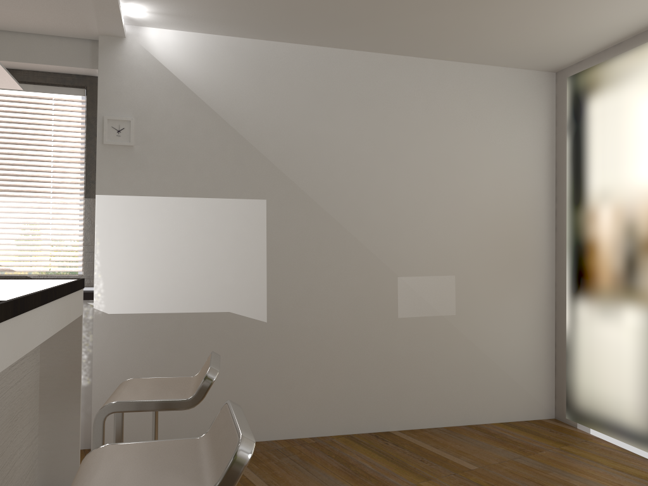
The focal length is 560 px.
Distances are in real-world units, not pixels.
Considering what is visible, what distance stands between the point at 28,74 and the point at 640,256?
4.19 metres

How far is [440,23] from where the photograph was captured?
3.57 metres

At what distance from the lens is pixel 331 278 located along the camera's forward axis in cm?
397

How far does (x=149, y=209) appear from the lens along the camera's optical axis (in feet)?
12.0

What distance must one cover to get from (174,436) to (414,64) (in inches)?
122

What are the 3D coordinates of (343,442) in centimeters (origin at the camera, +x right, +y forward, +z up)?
(14, 382, -136)

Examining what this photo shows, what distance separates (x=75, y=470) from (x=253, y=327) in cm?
134

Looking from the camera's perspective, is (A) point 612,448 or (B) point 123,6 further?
(A) point 612,448

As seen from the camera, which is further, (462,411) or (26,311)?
(462,411)

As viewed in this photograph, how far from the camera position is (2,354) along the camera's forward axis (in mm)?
1599

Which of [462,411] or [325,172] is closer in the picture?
[325,172]

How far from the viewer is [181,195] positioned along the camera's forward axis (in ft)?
12.2

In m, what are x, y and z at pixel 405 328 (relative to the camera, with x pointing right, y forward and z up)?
(0.60, 4.12, -0.63)

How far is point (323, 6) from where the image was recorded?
3328 mm

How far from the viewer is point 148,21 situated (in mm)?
3575

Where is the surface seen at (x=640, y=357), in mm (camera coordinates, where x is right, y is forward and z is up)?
(2038, 3619, -741)

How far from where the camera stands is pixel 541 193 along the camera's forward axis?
4.44 metres

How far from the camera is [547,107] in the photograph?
4.47 meters

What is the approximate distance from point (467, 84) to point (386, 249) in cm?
143

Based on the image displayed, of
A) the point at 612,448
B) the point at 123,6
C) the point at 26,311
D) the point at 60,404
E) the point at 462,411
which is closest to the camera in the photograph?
the point at 26,311

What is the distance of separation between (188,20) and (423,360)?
285 centimetres

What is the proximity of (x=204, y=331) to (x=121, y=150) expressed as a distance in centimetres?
130

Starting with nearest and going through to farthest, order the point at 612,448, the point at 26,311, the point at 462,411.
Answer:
1. the point at 26,311
2. the point at 612,448
3. the point at 462,411
